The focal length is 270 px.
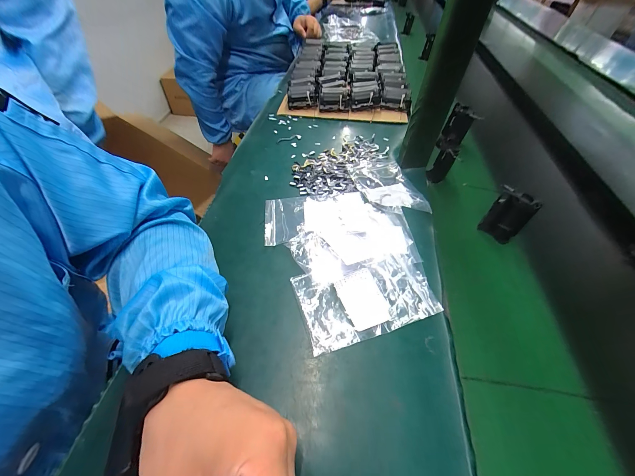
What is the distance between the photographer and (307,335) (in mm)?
293

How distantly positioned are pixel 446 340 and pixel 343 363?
0.377 ft

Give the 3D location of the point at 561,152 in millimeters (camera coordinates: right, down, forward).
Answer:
(494, -173, 545)

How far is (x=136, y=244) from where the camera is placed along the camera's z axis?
27.4cm

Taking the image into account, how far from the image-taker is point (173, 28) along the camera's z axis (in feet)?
2.657

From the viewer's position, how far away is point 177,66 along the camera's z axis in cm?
86.7

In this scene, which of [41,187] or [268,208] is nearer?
[41,187]

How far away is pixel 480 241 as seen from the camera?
15.93 inches

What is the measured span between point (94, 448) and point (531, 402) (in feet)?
1.330

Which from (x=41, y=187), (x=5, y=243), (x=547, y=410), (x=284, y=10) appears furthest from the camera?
(x=284, y=10)

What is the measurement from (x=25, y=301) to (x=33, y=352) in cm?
4.0

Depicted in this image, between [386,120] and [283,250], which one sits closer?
[283,250]

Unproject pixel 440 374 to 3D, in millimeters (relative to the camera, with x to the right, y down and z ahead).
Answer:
(124, 137, 270)

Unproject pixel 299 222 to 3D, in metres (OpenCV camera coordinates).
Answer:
(-0.027, -0.023, 0.392)

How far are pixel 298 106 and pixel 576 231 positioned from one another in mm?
659

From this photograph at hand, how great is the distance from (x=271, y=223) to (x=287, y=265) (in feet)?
0.256

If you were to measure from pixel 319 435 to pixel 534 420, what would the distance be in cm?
20.4

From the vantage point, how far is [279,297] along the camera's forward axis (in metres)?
0.323

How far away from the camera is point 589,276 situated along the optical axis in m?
0.572

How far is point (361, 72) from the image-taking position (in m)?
0.648

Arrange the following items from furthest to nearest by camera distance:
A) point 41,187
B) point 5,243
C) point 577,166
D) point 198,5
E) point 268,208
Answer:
1. point 198,5
2. point 577,166
3. point 268,208
4. point 41,187
5. point 5,243

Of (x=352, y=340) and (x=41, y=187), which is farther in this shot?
(x=352, y=340)

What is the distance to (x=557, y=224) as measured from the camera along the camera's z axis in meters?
0.574
